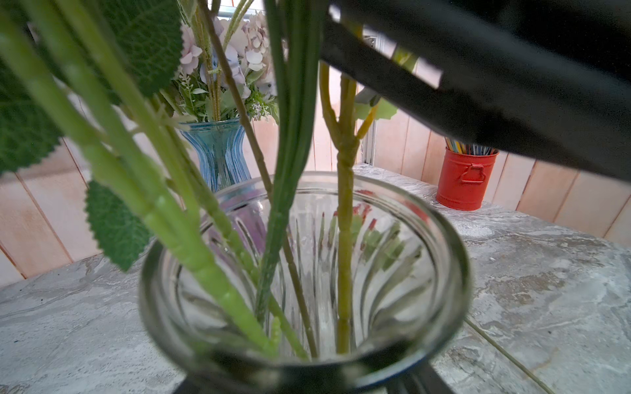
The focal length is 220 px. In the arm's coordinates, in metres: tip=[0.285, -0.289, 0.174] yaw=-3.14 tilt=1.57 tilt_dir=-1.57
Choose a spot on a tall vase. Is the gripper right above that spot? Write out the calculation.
Tall vase: pixel (215, 138)
Spot straight below the gripper: below the picture
Gap right in the picture ≈ -0.119 m
Gap up in the picture ≈ 0.223 m
Picture right, in the arm's axes = (cos(yaw), sin(yaw)) = (cos(-3.14), sin(-3.14)) = (-1.000, -0.002)
Picture up, in the arm's axes = (-sin(yaw), cos(yaw)) = (0.002, -1.000)
Move = gap right × picture right + gap up × picture up = -0.119 × (-1.000, -0.002) + 0.223 × (0.002, -1.000) = (0.119, -0.223) m
Target = tip + move = (0.285, -0.289) + (0.119, -0.223) = (0.404, -0.512) m
Length of the move = √(0.119² + (-0.223)²) = 0.253 m
Lined up (within 0.02 m)? 0.253 ≥ 0.02, so no
